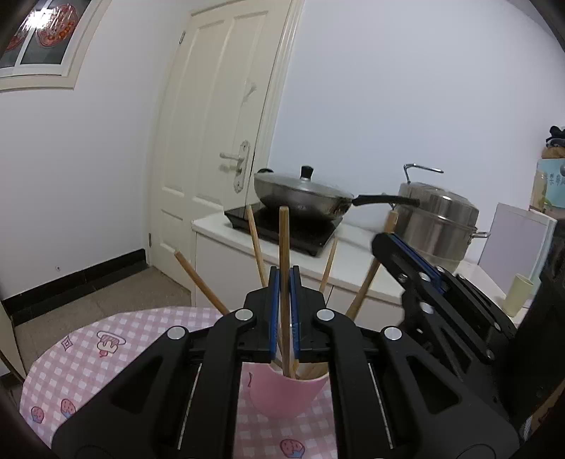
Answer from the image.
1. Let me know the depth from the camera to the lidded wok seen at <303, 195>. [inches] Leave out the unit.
21.7
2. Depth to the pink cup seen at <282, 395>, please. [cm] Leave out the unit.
15.9
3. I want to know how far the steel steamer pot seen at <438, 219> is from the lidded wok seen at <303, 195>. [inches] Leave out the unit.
13.9
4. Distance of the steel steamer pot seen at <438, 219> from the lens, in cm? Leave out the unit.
44.5
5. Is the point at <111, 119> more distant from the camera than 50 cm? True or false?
True
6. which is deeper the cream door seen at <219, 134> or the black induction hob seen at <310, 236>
cream door
